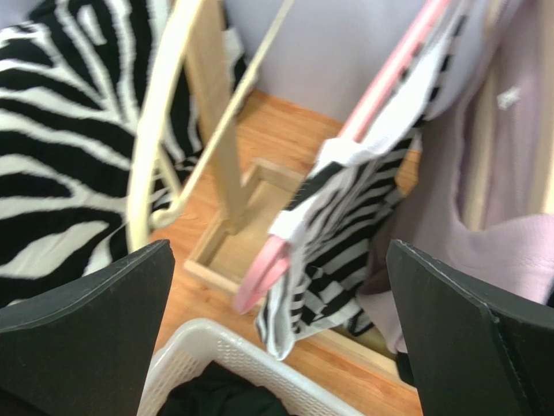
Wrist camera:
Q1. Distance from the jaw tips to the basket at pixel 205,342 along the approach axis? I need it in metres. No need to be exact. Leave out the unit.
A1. 0.09

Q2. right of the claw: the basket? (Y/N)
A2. N

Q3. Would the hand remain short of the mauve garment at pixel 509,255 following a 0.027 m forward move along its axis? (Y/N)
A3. N

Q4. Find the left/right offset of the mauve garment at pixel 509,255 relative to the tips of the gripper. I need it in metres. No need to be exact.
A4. right: 0.11

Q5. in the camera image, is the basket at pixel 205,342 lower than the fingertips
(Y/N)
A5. Y

